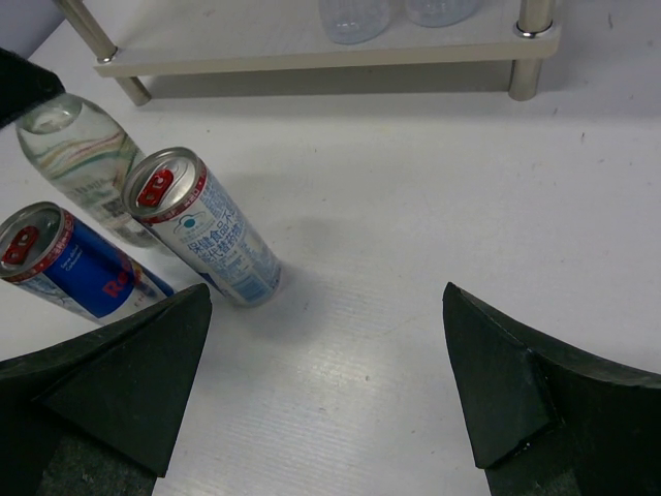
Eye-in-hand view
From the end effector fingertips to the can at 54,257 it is 179 mm.
